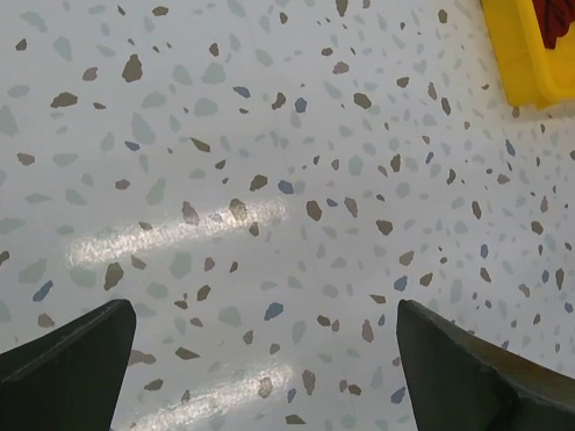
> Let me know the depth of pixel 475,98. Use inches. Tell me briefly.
In this image, the depth of pixel 475,98 is roughly 20.8 in.
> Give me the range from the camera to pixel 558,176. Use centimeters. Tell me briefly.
The estimated depth of pixel 558,176 from the camera is 56.8 cm.
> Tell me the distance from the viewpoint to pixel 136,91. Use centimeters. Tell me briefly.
The depth of pixel 136,91 is 35.8 cm.
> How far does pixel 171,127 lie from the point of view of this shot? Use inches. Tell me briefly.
The distance between the lens and pixel 171,127 is 14.3 in.
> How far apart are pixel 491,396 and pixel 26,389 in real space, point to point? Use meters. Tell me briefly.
The straight-line distance between pixel 491,396 and pixel 26,389 is 0.088 m.
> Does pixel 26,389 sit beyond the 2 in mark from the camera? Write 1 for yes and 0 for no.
1
